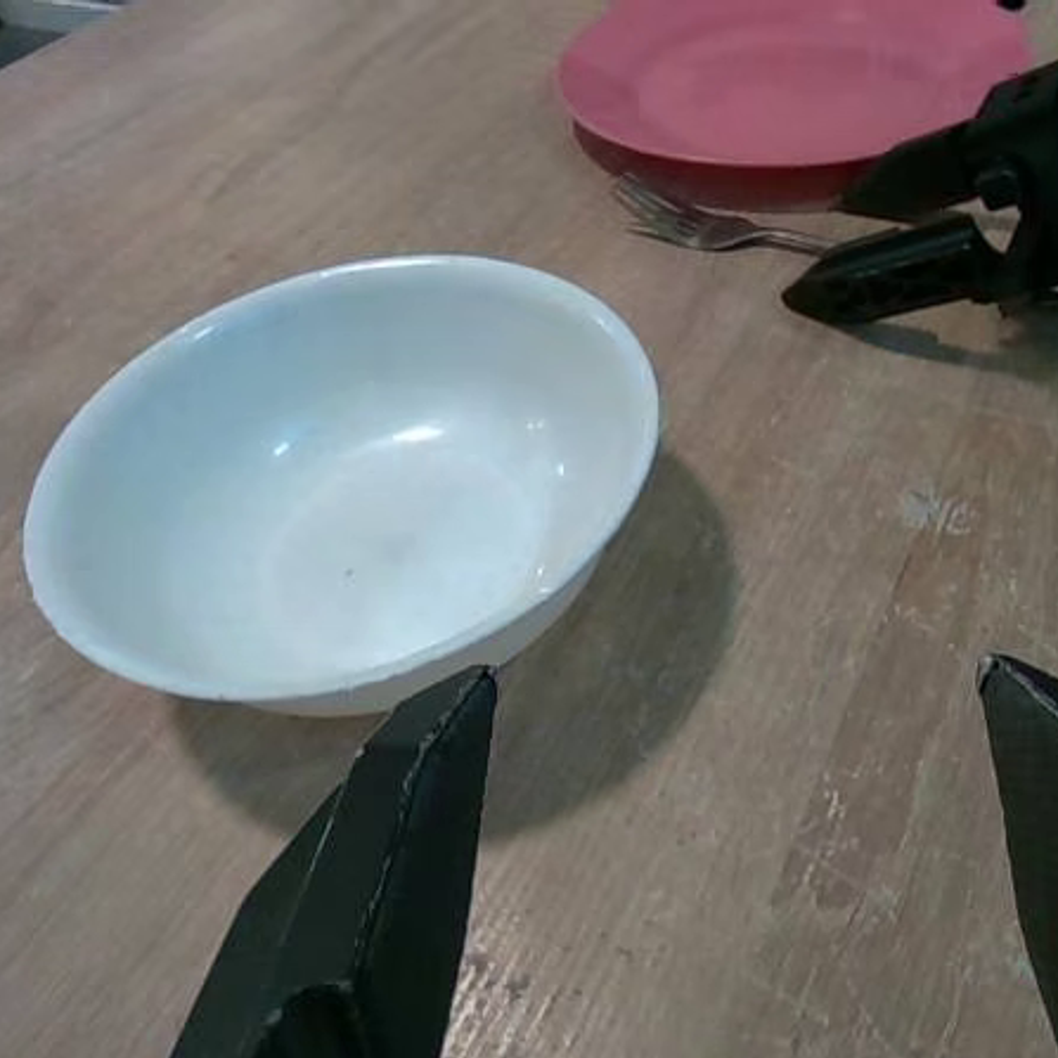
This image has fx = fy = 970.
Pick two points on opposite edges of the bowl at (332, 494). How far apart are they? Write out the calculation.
True span ≈ 15.0 cm
Edge pixels: (44, 610), (649, 369)
Span in pixels = √((649 - 44)² + (610 - 369)²) = 651 px
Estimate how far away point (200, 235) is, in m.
0.406
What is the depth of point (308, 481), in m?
0.282
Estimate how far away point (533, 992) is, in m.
0.188
